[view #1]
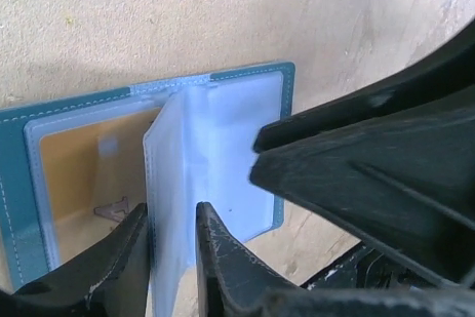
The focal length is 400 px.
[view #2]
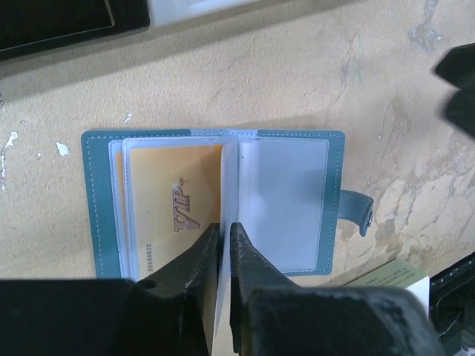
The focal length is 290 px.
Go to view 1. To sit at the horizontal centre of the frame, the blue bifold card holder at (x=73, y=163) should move right.
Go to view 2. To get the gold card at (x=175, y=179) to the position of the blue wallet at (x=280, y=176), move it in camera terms 6.3 cm right, 0.2 cm up and 2.3 cm forward.
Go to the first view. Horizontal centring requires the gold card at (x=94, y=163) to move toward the right.
